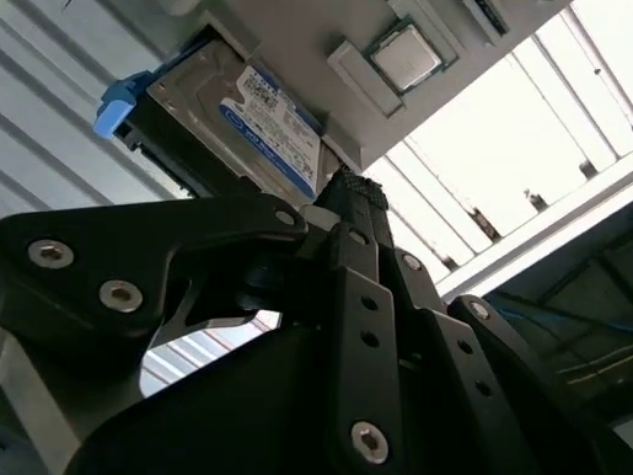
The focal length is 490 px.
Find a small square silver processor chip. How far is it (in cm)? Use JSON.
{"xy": [406, 58], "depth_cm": 29.2}
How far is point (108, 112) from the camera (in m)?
0.16
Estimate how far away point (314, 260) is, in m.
0.12
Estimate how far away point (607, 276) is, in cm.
133.1
